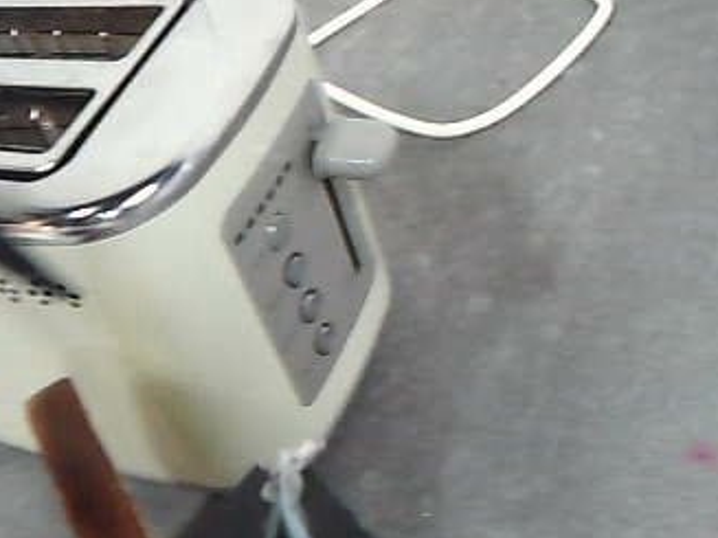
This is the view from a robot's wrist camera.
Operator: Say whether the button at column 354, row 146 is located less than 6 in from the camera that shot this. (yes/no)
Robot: No
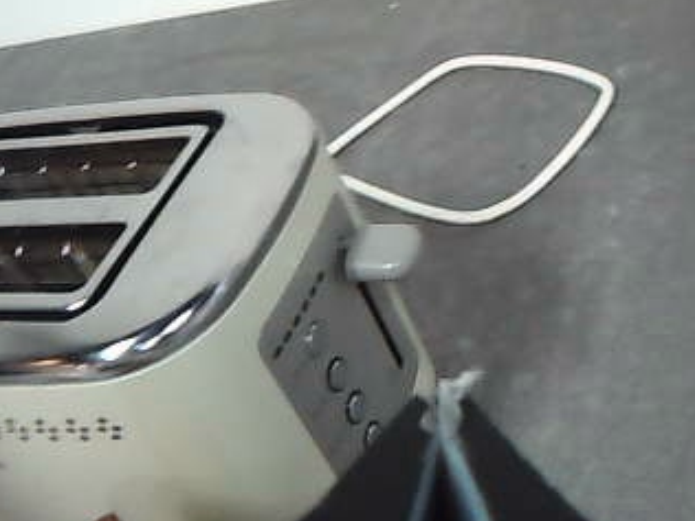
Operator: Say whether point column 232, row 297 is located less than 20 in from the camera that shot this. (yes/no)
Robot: Yes
